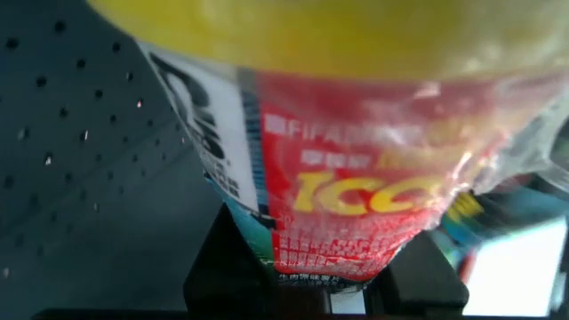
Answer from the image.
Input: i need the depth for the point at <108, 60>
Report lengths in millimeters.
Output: 194 millimeters
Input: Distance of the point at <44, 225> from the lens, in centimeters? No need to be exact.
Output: 21 centimeters
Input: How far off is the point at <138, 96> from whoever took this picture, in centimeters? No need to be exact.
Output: 23 centimeters
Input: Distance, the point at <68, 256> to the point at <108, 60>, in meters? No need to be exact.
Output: 0.17 meters
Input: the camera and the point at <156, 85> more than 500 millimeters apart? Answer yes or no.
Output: no
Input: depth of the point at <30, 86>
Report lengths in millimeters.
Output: 166 millimeters
